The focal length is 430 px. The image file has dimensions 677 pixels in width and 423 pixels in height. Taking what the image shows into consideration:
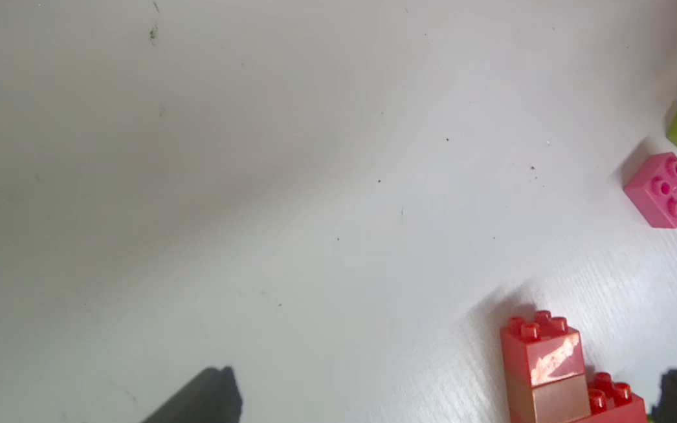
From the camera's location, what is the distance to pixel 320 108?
0.757ft

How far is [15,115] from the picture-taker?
22.7cm

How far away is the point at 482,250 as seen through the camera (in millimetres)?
234

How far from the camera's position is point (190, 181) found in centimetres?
22.9

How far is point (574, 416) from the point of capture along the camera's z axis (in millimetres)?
206

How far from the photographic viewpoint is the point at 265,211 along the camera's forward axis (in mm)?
230

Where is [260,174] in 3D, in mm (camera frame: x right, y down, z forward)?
(-36, -18, 230)

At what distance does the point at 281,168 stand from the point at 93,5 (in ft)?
0.365

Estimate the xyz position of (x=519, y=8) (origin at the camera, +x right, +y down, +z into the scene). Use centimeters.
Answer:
(10.9, -11.5, 23.5)

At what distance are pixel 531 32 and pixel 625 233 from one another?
130 millimetres

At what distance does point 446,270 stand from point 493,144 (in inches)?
2.81

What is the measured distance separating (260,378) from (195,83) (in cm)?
13.6

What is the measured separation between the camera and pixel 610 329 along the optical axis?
238 mm

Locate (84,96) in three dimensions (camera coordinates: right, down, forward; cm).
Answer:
(-11.2, -5.1, 22.8)

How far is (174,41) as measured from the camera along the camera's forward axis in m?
0.229

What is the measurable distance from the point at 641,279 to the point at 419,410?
15.1 centimetres

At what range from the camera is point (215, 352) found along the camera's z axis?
0.230 m

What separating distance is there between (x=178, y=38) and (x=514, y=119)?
0.594 feet
